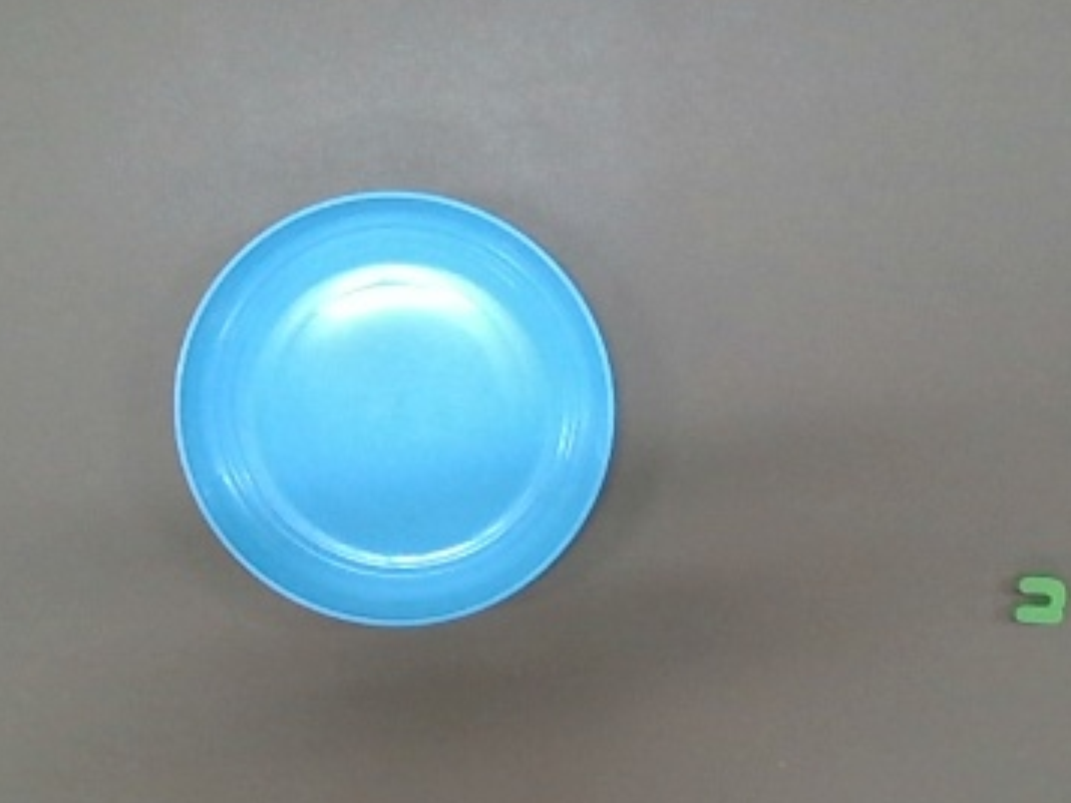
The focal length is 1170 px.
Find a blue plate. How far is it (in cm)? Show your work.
Location: (395, 374)
Edges: (179, 409), (612, 409)
Span in the image = 612 - 179 = 433 px
Physical span ≈ 19.6 cm
Depth = focal length × physical span / span in the image = 1170 × 19.6 / 433 = 53.0 cm
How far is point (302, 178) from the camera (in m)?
0.532
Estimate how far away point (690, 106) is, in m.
0.531
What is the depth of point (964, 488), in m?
0.562
